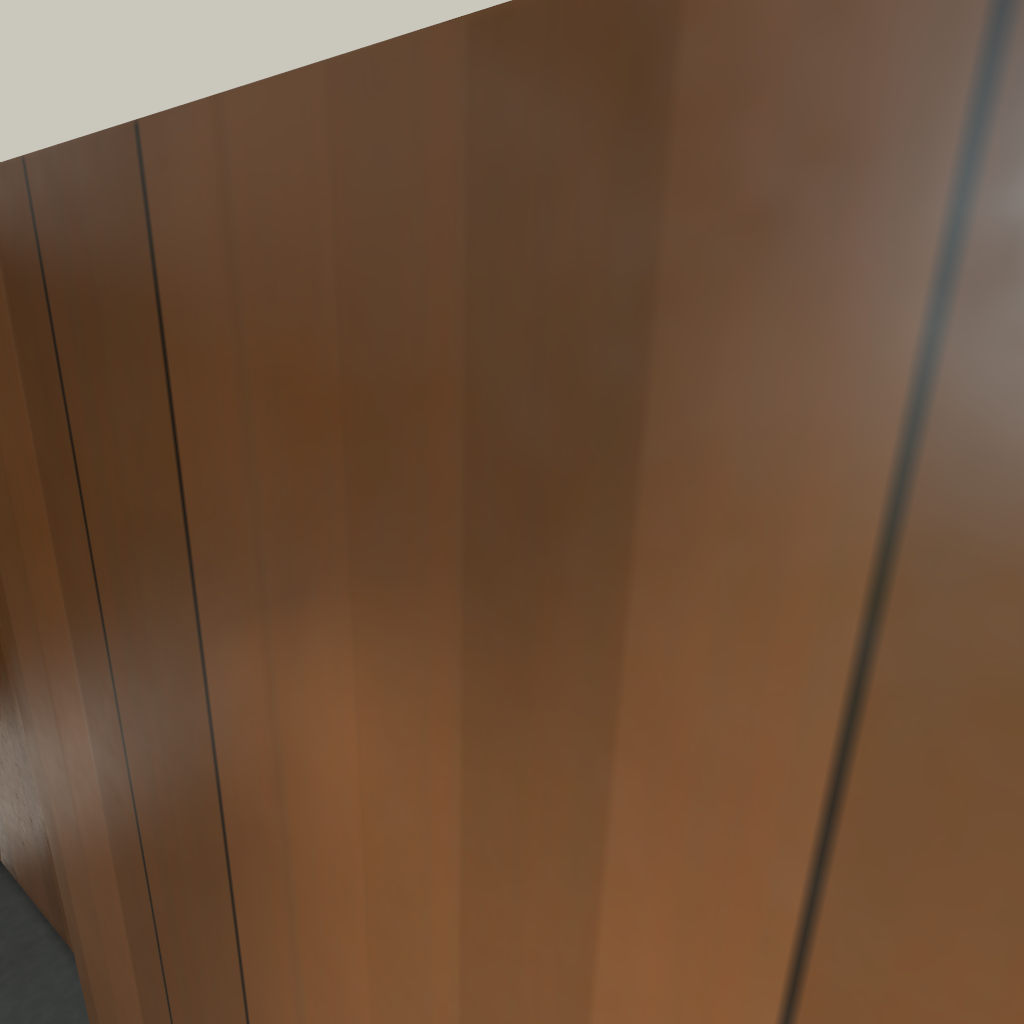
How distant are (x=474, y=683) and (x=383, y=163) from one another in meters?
0.410

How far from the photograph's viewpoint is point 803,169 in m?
0.306

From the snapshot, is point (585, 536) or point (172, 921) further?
point (172, 921)

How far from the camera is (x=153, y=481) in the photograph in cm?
75.2

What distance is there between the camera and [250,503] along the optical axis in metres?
0.644

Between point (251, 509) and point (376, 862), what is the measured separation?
399 millimetres

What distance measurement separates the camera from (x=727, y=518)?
14.38 inches

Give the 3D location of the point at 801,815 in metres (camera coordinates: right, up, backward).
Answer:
(0.179, -0.187, -0.379)

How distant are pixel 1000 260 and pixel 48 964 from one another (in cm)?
375.2

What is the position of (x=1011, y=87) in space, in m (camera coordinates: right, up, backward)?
(0.210, 0.179, -0.258)

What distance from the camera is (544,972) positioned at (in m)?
0.544

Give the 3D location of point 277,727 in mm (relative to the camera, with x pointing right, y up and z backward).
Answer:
(-272, -250, -713)

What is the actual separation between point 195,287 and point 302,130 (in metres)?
0.212

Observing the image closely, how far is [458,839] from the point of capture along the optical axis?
571 mm

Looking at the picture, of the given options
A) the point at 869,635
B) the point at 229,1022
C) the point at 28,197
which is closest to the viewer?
the point at 869,635

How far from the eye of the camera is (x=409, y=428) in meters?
0.494

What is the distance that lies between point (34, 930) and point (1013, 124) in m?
3.947

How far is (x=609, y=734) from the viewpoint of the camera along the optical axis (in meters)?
0.448

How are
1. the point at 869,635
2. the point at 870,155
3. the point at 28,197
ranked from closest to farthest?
the point at 870,155 → the point at 869,635 → the point at 28,197

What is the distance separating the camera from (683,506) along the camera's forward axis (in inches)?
14.92

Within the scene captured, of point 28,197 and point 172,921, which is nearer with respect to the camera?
point 28,197

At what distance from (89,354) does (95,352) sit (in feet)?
0.058

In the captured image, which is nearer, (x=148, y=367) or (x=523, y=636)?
(x=523, y=636)
